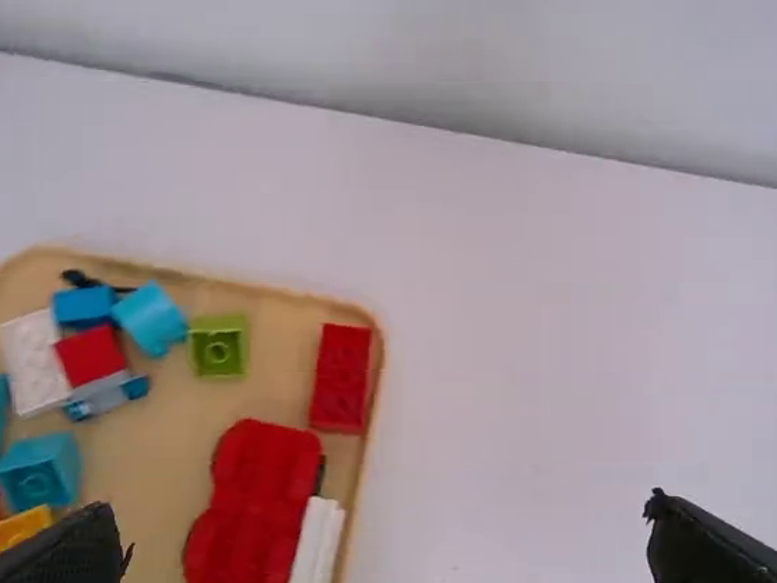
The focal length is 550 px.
Sanity check: how long is the red block at column 345, row 347 really? No need to be exact. Don't use digits.
sixty-six millimetres
Verify: width of the red block at column 345, row 347 > 60 millimetres?
nope
Along the viewing direction, how far away is the red block at column 345, row 347? No need to be exact. Don't use digits.
three hundred thirty-seven millimetres
